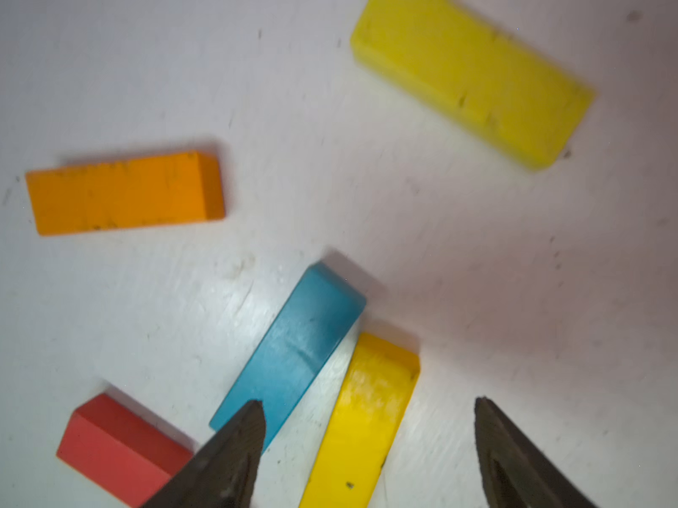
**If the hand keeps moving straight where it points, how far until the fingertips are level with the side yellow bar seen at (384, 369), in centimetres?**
2.7

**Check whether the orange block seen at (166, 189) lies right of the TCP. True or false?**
false

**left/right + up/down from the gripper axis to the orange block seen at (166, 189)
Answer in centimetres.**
9.0 to the left, 5.7 up

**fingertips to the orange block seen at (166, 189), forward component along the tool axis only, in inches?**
2.2

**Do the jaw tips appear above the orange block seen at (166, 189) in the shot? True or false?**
false

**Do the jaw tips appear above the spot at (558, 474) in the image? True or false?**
true

